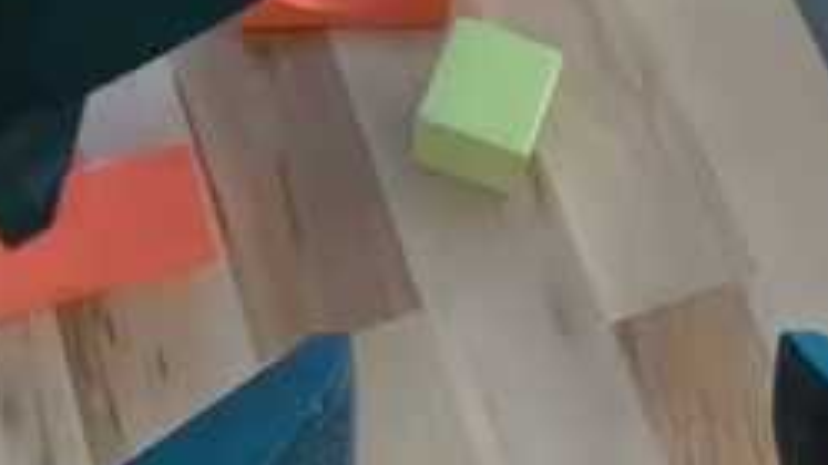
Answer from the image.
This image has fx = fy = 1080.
width of the green cube located at [490, 107]: 3cm
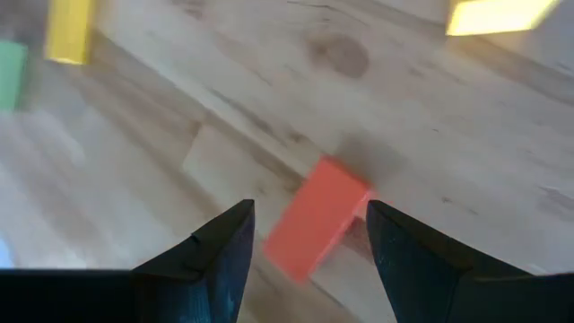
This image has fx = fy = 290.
width of the red bar located at [314, 228]: 3cm
